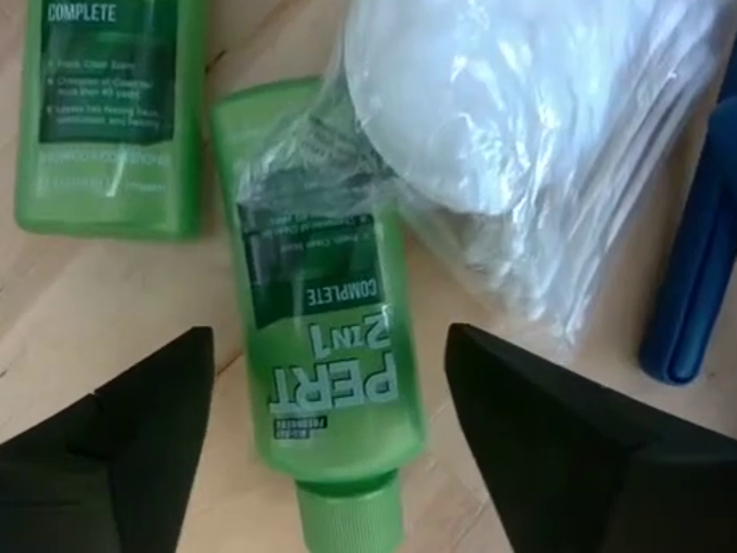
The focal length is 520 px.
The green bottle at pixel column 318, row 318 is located 1.4 centimetres from the end effector's fingertips.
